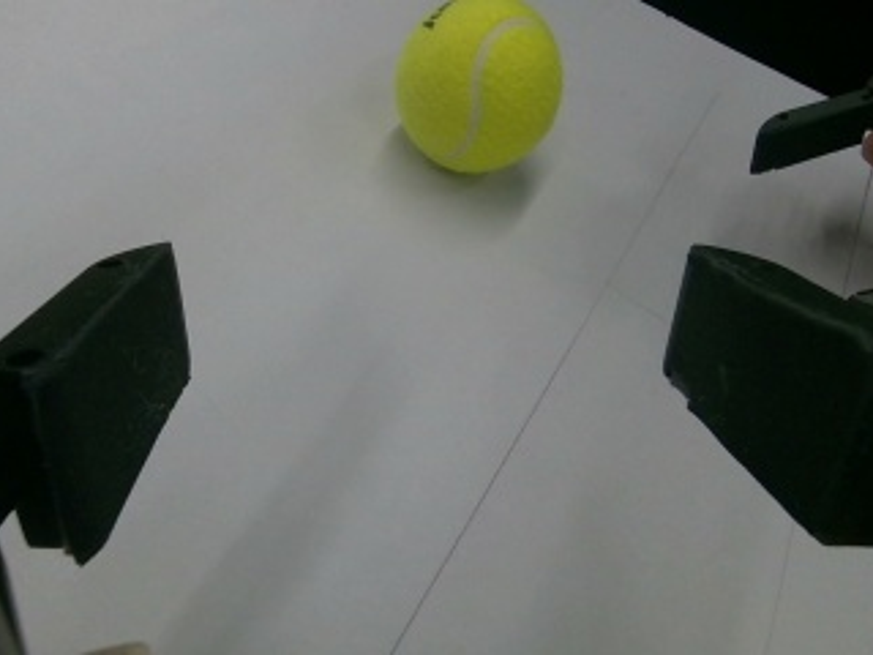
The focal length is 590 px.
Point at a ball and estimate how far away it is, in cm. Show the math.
Location: (481, 83)
Opposite edges: (396, 87), (563, 87)
Apparent span = 563 - 396 = 167 px
Physical span ≈ 6.3 cm
Depth = focal length · physical span / apparent span = 590 · 6.3 / 167 = 22.3 cm
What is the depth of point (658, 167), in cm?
29.4
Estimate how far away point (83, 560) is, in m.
0.076
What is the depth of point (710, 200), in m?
0.288
